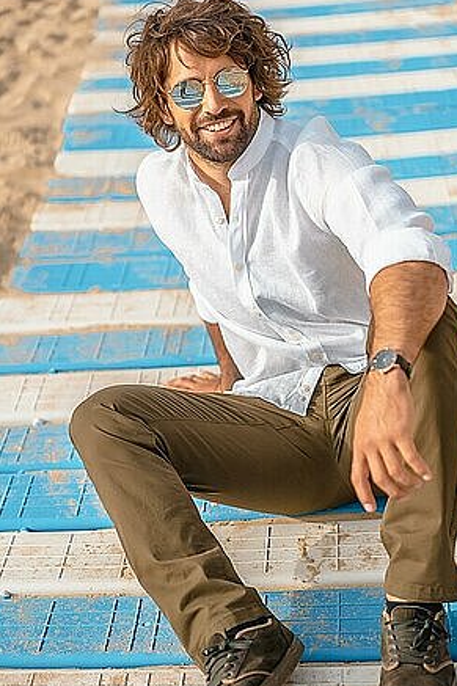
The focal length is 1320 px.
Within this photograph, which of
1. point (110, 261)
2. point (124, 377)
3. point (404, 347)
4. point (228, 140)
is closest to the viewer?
point (404, 347)

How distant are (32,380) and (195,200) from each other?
0.88 m

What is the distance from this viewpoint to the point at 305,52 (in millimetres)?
5221

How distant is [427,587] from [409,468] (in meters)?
0.25

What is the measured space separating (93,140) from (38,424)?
1.86 m

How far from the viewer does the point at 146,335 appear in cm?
339

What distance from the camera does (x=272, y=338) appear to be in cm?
260

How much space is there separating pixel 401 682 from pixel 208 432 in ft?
1.85

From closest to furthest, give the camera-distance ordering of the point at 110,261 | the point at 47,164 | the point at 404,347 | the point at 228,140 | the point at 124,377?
the point at 404,347 < the point at 228,140 < the point at 124,377 < the point at 110,261 < the point at 47,164

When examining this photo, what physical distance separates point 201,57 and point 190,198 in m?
0.28

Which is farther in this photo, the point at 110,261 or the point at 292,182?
the point at 110,261

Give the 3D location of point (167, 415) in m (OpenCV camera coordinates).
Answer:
(-0.11, 0.13, 2.37)

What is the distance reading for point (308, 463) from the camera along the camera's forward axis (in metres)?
2.44

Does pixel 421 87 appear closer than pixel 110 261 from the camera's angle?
No

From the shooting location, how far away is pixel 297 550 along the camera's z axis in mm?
2542

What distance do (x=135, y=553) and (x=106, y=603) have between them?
326mm

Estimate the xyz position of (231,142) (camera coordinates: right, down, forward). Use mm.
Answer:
(6, -375, 2469)

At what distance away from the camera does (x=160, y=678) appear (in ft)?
7.51

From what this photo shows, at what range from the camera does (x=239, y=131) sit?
8.11 feet

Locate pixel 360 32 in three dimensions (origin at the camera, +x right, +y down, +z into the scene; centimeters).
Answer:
(54, -126, 538)

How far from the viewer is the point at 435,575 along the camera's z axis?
2.14m

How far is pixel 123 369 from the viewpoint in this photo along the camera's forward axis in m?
3.25
